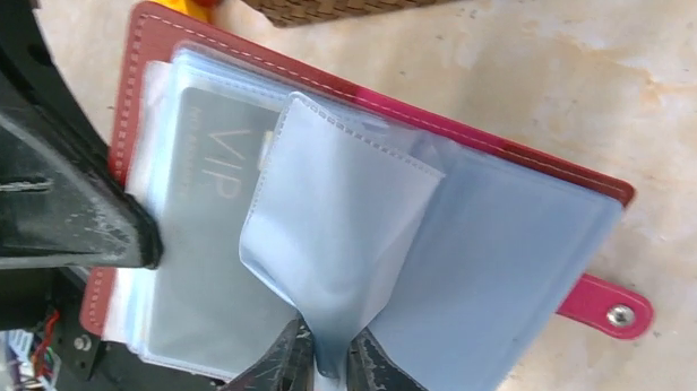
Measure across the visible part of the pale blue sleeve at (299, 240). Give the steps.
True size: about 4.2 cm
Edges: (247, 216), (394, 284)
Size in the image = sqrt((394 - 247)^2 + (284 - 216)^2) = 162 px
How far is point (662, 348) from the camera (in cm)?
20.5
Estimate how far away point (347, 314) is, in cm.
12.4
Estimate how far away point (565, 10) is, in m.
0.226
